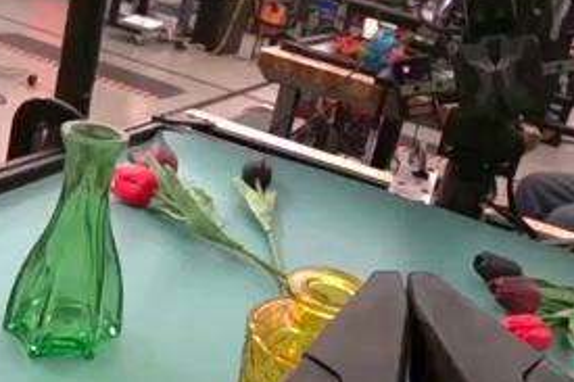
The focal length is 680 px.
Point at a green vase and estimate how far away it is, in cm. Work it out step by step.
Pixel: (63, 309)
Edge pixels: (61, 355), (70, 121)
Span in pixels = √((70 - 61)² + (355 - 121)²) = 234 px
Real span ≈ 13.2 cm
Distance from the camera = focal length · real span / span in pixels = 680 · 13.2 / 234 = 38.4 cm
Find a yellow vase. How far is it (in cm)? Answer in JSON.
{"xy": [287, 322], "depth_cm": 33.1}
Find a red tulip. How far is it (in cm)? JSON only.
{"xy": [132, 193], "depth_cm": 59.3}
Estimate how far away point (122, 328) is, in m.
0.423
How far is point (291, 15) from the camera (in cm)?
554.1
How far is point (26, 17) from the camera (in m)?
5.311
